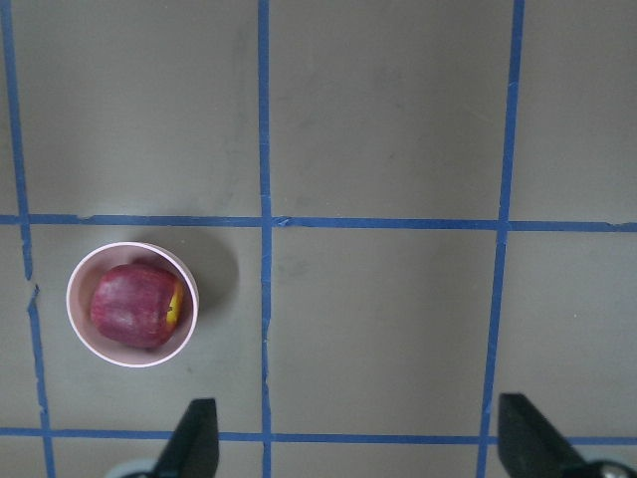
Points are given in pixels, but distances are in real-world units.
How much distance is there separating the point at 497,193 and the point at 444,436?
0.872ft

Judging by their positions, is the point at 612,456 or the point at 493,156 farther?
the point at 612,456

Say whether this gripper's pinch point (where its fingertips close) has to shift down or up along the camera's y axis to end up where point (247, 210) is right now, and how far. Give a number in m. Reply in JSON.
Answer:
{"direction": "up", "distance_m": 0.087}

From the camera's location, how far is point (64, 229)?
0.464 metres

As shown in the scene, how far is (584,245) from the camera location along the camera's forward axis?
46.2 cm

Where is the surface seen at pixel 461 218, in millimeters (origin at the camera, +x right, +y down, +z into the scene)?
(140, -22, 458)

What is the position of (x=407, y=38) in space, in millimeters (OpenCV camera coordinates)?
(81, -188, 428)

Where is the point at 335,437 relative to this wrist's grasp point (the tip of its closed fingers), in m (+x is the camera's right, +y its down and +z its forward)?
(0.005, 0.156, 0.342)

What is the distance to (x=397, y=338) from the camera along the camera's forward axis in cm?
48.0

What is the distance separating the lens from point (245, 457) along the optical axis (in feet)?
1.665

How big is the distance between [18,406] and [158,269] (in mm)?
242

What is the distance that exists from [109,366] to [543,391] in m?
0.463

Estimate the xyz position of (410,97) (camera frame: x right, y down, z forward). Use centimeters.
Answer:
(8.6, -13.6, 43.8)

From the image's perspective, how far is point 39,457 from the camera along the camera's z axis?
1.675 feet

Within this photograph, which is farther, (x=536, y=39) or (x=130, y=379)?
(x=130, y=379)

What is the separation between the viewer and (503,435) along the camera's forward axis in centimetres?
14.2

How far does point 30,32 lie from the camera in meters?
0.429

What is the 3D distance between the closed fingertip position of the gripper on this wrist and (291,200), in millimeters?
314

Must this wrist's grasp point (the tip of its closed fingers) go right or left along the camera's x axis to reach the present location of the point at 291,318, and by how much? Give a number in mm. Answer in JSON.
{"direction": "left", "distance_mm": 42}

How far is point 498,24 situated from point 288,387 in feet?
1.356

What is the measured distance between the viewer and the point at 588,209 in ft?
1.494

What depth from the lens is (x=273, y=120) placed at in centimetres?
44.2

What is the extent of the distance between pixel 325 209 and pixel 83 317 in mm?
254

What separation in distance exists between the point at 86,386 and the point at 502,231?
46.5cm

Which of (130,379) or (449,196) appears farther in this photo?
(130,379)
